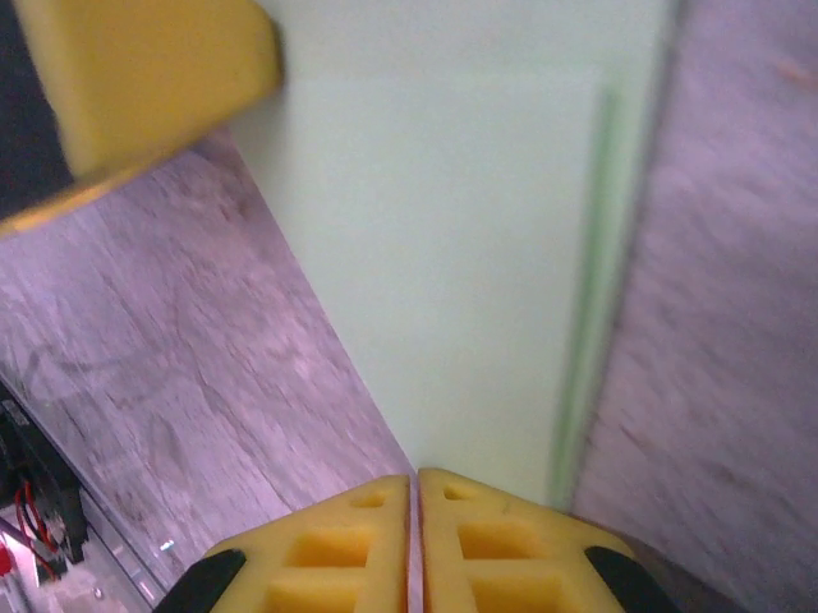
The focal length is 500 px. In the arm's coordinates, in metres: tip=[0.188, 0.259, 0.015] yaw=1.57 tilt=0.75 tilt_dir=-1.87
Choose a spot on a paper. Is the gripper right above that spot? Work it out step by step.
Paper: at (473, 256)
Going straight down, the gripper lands at: (426, 488)
Error right in the picture ≈ 0.011 m
Error up in the picture ≈ 0.046 m
Picture right, in the arm's axes = (cos(yaw), sin(yaw)) = (cos(1.57), sin(1.57)) = (0.001, 1.000)
Picture up, in the arm's axes = (-sin(yaw), cos(yaw)) = (-1.000, 0.001)
Move = error right × picture right + error up × picture up = 0.011 × (0.001, 1.000) + 0.046 × (-1.000, 0.001) = (-0.046, 0.011) m
Goal = tip + move = (0.188, 0.259) + (-0.046, 0.011) = (0.142, 0.270) m
Length of the move = √((-0.046)² + 0.011²) = 0.047 m
Lined up (within 0.02 m)? 0.047 ≥ 0.02, so no
